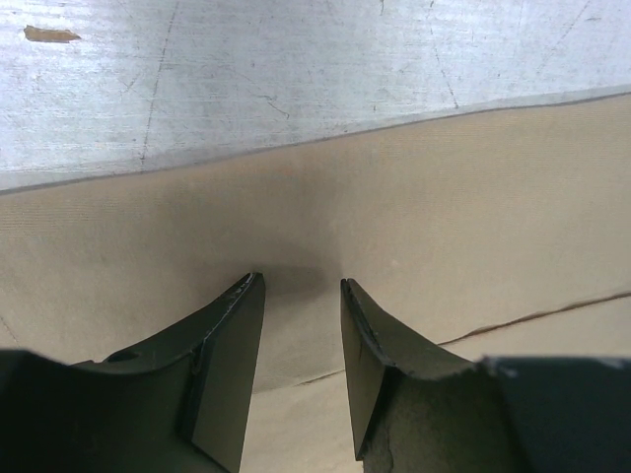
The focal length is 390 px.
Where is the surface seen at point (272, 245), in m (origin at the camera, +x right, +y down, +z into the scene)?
(-0.016, 0.002, 0.149)

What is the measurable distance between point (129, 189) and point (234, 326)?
5.9cm

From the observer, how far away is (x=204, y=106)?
120mm

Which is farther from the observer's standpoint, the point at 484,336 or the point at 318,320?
the point at 484,336

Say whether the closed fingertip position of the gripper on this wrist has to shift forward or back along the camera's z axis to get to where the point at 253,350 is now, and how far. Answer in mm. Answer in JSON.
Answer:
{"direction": "back", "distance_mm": 19}

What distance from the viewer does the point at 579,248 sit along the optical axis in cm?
20.4

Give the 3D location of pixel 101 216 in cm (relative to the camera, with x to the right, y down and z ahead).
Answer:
(-6.9, -0.8, 12.5)

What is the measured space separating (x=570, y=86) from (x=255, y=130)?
131 millimetres

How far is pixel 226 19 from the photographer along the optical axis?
4.40 inches

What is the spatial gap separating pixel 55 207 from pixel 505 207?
17.8cm

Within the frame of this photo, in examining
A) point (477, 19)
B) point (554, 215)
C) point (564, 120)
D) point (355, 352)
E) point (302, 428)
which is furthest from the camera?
point (302, 428)

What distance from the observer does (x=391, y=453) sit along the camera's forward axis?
0.211 feet

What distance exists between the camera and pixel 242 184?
13.4cm

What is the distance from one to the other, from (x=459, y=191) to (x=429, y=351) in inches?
4.09

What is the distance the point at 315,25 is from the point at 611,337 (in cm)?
26.5

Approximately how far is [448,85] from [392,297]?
9.4 centimetres

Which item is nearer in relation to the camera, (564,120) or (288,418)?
(564,120)

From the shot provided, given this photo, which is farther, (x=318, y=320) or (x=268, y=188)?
(x=318, y=320)

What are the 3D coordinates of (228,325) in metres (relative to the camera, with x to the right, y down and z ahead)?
(-0.021, 0.021, 0.095)

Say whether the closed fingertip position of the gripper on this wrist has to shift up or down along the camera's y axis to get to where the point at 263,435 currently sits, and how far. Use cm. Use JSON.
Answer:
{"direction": "down", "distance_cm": 8.4}

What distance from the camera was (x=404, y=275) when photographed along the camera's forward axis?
0.179m

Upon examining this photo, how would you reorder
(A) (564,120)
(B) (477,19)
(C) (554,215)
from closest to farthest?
(B) (477,19) → (A) (564,120) → (C) (554,215)

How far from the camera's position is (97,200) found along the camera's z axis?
12.2 cm

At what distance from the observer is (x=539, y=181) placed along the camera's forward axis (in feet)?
0.575

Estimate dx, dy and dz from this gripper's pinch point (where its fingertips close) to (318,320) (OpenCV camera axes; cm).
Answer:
(0.7, 1.9, 2.7)

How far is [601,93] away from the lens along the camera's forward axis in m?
0.164

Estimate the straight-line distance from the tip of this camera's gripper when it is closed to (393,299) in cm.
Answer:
5.7
